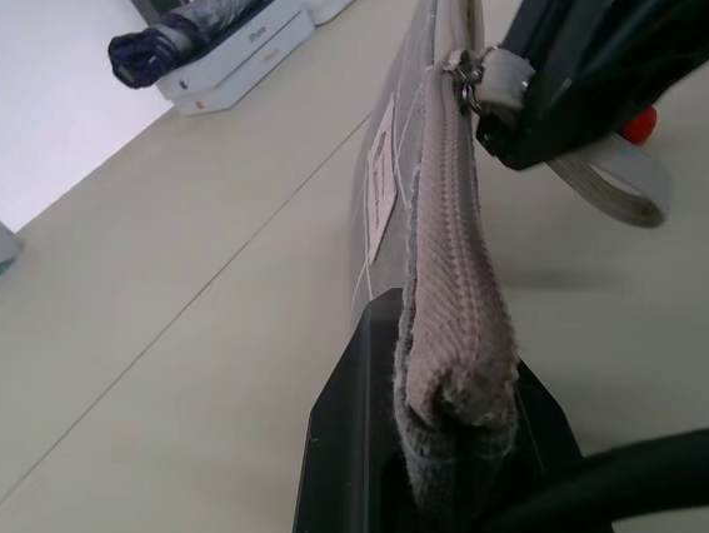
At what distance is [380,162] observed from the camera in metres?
0.146

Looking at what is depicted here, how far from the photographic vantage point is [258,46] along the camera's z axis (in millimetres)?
546

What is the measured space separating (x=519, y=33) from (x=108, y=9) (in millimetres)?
956

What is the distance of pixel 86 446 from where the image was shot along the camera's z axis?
24.3 cm

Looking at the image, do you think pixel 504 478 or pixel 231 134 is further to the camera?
pixel 231 134

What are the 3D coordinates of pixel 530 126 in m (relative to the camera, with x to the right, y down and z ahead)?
(0.028, -0.023, 0.079)

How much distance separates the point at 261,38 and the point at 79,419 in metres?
0.443

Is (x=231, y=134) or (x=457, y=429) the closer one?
(x=457, y=429)

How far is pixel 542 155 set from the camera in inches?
3.32

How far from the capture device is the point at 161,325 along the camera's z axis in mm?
290

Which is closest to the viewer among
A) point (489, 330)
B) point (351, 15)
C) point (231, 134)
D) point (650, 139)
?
point (489, 330)

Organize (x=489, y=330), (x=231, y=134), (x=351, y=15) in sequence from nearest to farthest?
1. (x=489, y=330)
2. (x=231, y=134)
3. (x=351, y=15)

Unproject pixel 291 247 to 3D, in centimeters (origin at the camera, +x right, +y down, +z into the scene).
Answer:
(-3.6, -1.1, 28.7)

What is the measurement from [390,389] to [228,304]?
0.726ft

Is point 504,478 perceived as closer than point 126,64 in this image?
Yes

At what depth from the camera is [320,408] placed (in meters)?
0.068

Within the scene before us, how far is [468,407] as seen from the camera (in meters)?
0.054

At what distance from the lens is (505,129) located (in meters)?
0.084

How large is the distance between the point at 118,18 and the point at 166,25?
425mm

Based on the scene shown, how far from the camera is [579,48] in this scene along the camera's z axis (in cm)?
7.3

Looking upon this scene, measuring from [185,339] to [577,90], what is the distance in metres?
0.241

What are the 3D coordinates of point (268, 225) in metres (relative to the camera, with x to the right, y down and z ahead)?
(-0.055, -0.025, 0.316)
